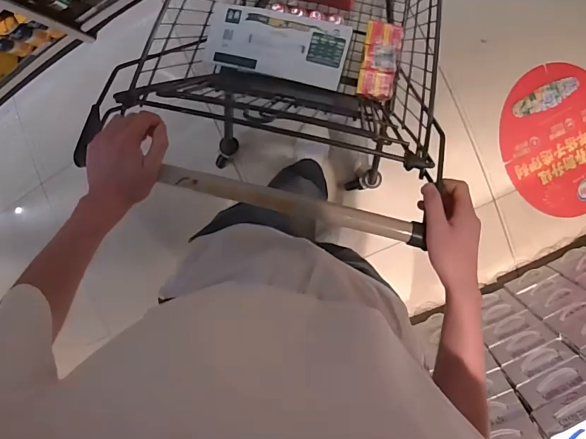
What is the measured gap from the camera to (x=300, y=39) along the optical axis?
0.785m

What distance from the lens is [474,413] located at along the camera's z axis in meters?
0.452

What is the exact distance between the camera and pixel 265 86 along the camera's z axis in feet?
2.551

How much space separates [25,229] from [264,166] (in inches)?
40.22

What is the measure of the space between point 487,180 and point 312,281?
1124 millimetres

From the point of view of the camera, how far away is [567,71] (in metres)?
1.291

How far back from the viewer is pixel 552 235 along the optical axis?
1388 millimetres

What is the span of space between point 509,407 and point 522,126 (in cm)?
96.8

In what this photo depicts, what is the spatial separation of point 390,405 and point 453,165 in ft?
4.299

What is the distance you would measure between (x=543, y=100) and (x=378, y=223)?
1168mm

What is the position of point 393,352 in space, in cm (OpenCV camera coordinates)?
(8.4, 11.3, 35.0)

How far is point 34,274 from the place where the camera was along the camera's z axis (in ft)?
1.490

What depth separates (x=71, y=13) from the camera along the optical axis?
4.030ft

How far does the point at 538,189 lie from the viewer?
4.482 ft

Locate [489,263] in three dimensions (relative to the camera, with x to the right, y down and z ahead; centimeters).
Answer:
(72.0, 15.9, 148.1)

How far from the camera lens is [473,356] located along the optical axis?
0.469 metres

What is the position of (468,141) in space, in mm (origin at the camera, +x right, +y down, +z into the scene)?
(597, -269, 1393)
